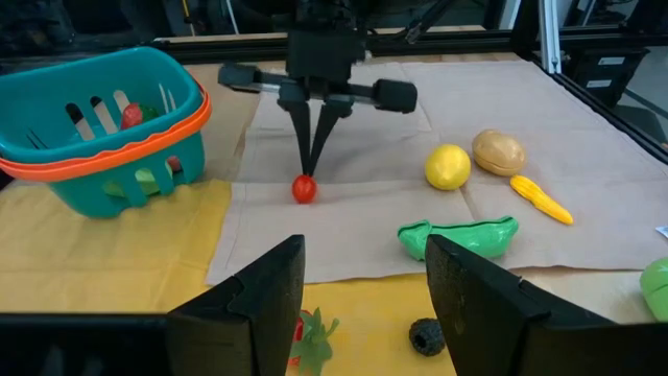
Prompt: Which is true of the green leafy toy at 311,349 compared with the beige cloth at 590,166: it is farther from the camera, or it is closer to the camera? Format: JSON
Response: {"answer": "closer"}

Prompt: in the image, relative to the red cherry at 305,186, is the beige cloth at 590,166 left or right? Format: JSON
Response: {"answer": "right"}

Prompt: Imagine sliding the green leafy toy at 311,349 to where the red cherry at 305,186 is: how far left/right, up/down and forward/back does it go, by the camera's axes? [cm] Use signs: + is right and down and forward. Format: JSON
Response: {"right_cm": -1.4, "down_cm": -10.1, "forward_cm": 11.4}

Prompt: Does the beige cloth at 590,166 need to move down or up in the image so that it reaches the green leafy toy? Format: JSON
Response: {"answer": "down"}

